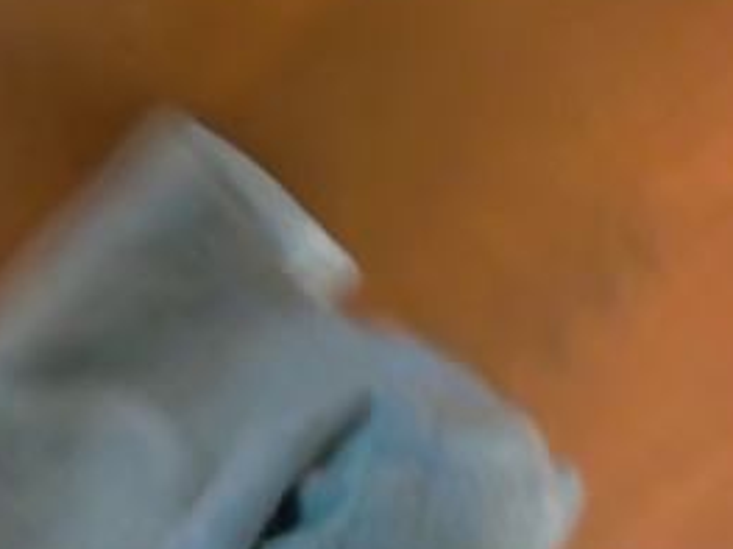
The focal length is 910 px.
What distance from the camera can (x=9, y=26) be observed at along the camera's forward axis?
15.75 inches

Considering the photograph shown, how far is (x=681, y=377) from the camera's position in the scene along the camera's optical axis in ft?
1.222

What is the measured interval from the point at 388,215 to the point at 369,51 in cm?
7.6

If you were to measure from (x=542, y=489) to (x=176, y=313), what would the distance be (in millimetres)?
156

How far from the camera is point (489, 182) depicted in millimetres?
390

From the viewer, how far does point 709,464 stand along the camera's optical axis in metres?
0.364

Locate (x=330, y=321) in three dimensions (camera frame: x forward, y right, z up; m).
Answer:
(0.367, -0.016, -0.019)

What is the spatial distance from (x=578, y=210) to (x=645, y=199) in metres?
0.026

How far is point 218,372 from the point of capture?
0.357m

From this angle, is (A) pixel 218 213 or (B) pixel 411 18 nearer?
(A) pixel 218 213

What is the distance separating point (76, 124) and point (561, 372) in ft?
0.747

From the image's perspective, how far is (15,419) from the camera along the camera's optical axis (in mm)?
347

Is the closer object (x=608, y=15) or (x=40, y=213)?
(x=40, y=213)

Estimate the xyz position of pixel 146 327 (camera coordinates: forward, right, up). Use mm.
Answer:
(361, -90, -21)

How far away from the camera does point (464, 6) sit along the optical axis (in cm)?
41.3

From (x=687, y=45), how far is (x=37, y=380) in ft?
0.993

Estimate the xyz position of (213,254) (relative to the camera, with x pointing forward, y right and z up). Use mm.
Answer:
(372, -64, 8)

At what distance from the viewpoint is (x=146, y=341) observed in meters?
0.359

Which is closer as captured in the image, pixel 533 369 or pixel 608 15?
pixel 533 369

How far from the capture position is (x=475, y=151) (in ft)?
1.291

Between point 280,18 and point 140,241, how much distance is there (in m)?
0.119
